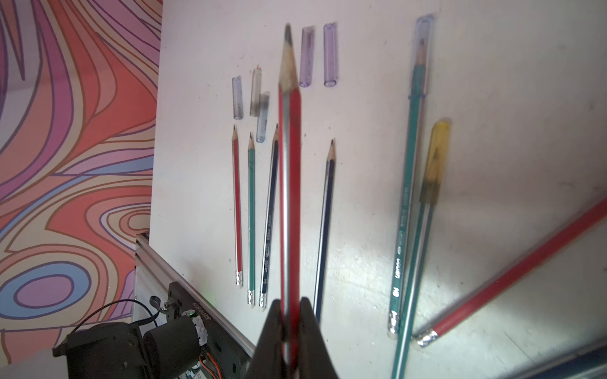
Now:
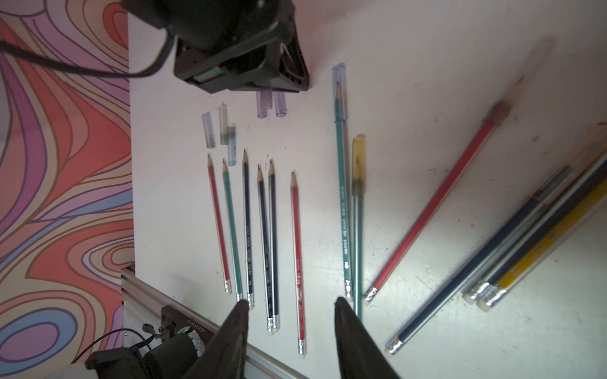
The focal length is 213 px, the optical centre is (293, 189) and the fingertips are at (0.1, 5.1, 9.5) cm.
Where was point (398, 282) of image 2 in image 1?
[472, 333]
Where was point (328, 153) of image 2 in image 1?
[390, 140]
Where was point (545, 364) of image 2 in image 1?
out of view
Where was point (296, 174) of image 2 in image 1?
[337, 162]
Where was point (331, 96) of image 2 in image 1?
[408, 60]
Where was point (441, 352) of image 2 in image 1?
out of view
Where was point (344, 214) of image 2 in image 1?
[402, 224]
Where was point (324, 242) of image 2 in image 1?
[367, 255]
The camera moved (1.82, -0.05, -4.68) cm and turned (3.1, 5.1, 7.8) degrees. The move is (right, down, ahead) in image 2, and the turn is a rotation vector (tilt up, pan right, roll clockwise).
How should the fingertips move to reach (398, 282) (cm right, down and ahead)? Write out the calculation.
In image 1: (472, 333)
Lens distortion: small
Without the rotation = (472, 333) rotated by (-3.1, -5.1, -7.8) degrees = (465, 315)
Disparity in x = 465 - 398 = 67 px
Pixels from centre = 465 - 293 = 172 px
Depth = (focal length * move right - pixels from centre * move ahead) / disparity = (213 * 1.82 - 172 * (-4.68)) / 67 = (387.66 - (-804.96)) / 67 = 1192.62 / 67 = 17.8 cm
Right of the camera ≈ 8.8 cm
Down from the camera ≈ 7.3 cm
Offset = (right, down, depth) - fingertips = (8.8, 7.3, 17.8) - (0.1, 5.1, 9.5) = (8.7, 2.2, 8.3) cm
Would the fingertips close on that exact spot? no
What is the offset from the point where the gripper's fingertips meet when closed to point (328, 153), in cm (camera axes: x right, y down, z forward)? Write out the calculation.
In image 1: (390, 140)
Lens distortion: small
Without the rotation = (390, 140) rotated by (-3.1, -5.1, -7.8) degrees = (361, 143)
Disparity in x = 361 - 328 = 33 px
Pixels from centre = 361 - 293 = 68 px
Depth = (focal length * move right - pixels from centre * move ahead) / disparity = (213 * 1.82 - 68 * (-4.68)) / 33 = (387.66 - (-318.24)) / 33 = 705.9 / 33 = 21.4 cm
Right of the camera ≈ 3.4 cm
Down from the camera ≈ -3.3 cm
Offset = (right, down, depth) - fingertips = (3.4, -3.3, 21.4) - (0.1, 5.1, 9.5) = (3.3, -8.4, 11.9) cm
Would the fingertips close on that exact spot? no
